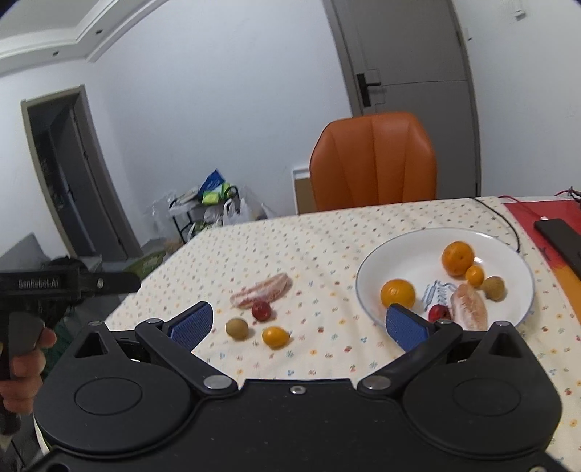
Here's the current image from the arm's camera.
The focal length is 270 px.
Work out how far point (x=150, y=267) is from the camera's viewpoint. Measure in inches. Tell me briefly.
92.4 inches, roughly.
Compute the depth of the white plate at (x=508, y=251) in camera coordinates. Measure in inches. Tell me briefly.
10.1 inches, roughly.
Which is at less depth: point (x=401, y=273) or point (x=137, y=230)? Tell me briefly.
Point (x=401, y=273).
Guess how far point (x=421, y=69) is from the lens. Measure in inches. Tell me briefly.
About 54.8 inches from the camera.
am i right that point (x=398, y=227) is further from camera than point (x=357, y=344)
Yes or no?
yes
